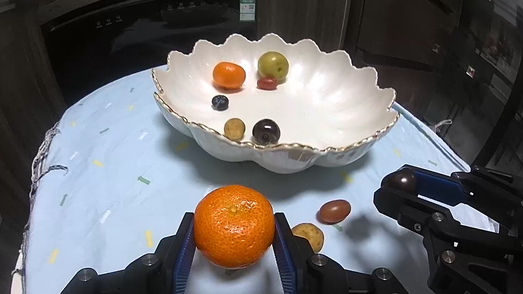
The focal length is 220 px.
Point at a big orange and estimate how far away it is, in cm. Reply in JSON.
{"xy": [233, 218], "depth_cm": 10.0}
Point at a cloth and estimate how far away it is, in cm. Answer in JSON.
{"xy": [125, 192], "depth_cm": 19.0}
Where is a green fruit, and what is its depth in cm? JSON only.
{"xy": [273, 65], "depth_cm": 29.8}
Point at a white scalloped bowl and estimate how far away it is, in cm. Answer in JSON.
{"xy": [331, 111], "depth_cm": 27.3}
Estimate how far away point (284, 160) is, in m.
0.150
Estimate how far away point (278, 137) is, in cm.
21.9
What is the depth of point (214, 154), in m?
0.176
